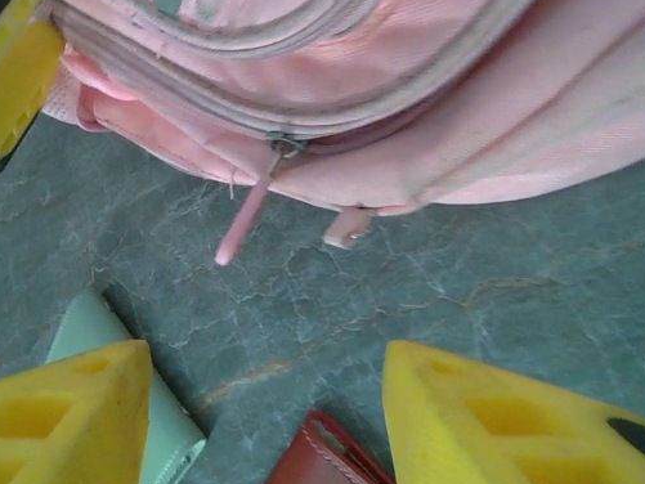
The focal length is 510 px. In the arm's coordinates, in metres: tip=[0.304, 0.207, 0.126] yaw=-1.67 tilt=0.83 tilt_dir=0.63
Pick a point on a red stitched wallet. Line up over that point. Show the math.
Red stitched wallet: at (322, 457)
Going straight down, the gripper lands at: (446, 306)
Error right in the image ≈ -0.044 m
Error up in the image ≈ -0.057 m
Image right, in the arm's axes = (cos(yaw), sin(yaw)) = (cos(-1.67), sin(-1.67)) = (-0.099, -0.995)
Image up, in the arm's axes = (-sin(yaw), cos(yaw)) = (0.995, -0.099)
Move = error right × image right + error up × image up = -0.044 × (-0.099, -0.995) + (-0.057) × (0.995, -0.099) = (-0.052, 0.049) m
Goal = tip + move = (0.304, 0.207) + (-0.052, 0.049) = (0.252, 0.256) m
Length of the move = √((-0.052)² + 0.049²) = 0.071 m
Lined up before the move (within 0.02 m)? 0.071 ≥ 0.02, so no
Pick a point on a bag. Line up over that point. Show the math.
Bag: at (362, 45)
Going straight down, the gripper lands at: (446, 306)
Error right in the image ≈ 0.002 m
Error up in the image ≈ 0.075 m
Image right, in the arm's axes = (cos(yaw), sin(yaw)) = (cos(-1.67), sin(-1.67)) = (-0.099, -0.995)
Image up, in the arm's axes = (-sin(yaw), cos(yaw)) = (0.995, -0.099)
Move = error right × image right + error up × image up = 0.002 × (-0.099, -0.995) + 0.075 × (0.995, -0.099) = (0.074, -0.009) m
Goal = tip + move = (0.304, 0.207) + (0.074, -0.009) = (0.378, 0.198) m
Length of the move = √(0.074² + (-0.009)²) = 0.075 m
Lined up before the move (within 0.02 m)? 0.075 ≥ 0.02, so no
